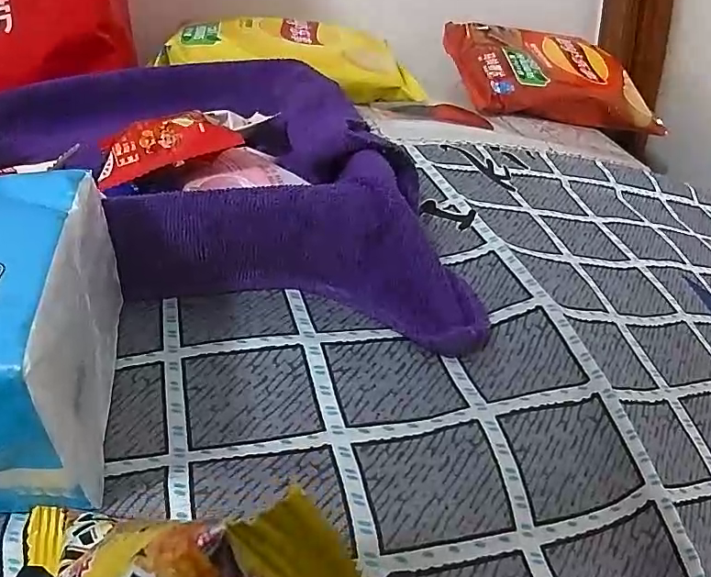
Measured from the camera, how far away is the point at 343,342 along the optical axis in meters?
0.177

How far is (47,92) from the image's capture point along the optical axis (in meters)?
0.311

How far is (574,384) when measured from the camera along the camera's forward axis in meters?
0.168

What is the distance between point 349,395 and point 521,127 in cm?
33.5

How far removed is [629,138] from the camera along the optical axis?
1.615 feet

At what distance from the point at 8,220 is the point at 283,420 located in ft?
0.290

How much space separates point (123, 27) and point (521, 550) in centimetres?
38.0

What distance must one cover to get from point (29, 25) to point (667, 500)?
40.7 cm

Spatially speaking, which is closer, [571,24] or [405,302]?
[405,302]

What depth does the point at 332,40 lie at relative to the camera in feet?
1.312

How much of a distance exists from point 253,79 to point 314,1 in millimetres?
179

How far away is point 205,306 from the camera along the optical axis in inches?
7.25

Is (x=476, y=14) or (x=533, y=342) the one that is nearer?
(x=533, y=342)

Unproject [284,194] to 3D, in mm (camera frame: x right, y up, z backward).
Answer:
(-21, 30, -179)

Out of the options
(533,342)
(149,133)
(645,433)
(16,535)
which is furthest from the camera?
(149,133)

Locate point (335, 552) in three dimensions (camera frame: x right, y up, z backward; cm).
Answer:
(-0.2, -4.3, -8.6)

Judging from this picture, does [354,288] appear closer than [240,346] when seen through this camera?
No

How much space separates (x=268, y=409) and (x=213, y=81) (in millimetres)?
255

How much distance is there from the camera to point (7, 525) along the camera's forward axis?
108mm

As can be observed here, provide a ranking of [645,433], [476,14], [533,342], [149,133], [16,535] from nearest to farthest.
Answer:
[16,535] → [645,433] → [533,342] → [149,133] → [476,14]

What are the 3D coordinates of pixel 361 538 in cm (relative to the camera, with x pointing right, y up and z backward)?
(0.3, -5.6, -12.1)

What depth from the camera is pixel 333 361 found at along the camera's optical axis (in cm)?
16.9

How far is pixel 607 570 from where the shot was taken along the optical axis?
0.120 m
